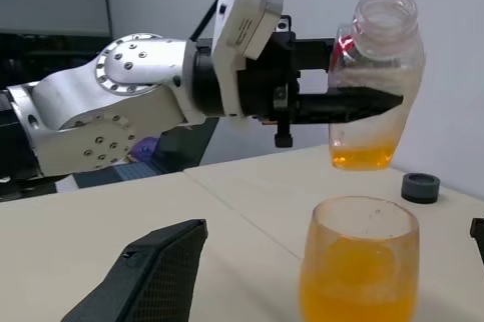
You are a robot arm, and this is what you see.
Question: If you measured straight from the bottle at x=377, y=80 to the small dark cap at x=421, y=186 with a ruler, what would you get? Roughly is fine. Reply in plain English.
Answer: As the crow flies, the bottle at x=377, y=80 to the small dark cap at x=421, y=186 is 447 millimeters.

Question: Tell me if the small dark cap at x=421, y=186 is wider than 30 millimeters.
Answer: Yep

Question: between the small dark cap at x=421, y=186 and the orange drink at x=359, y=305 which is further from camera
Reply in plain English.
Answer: Of the pair the small dark cap at x=421, y=186 and the orange drink at x=359, y=305, the one farther out is the small dark cap.

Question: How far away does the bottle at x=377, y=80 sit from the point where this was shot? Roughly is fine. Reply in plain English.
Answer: From the lens, the bottle at x=377, y=80 is about 253 millimeters away.

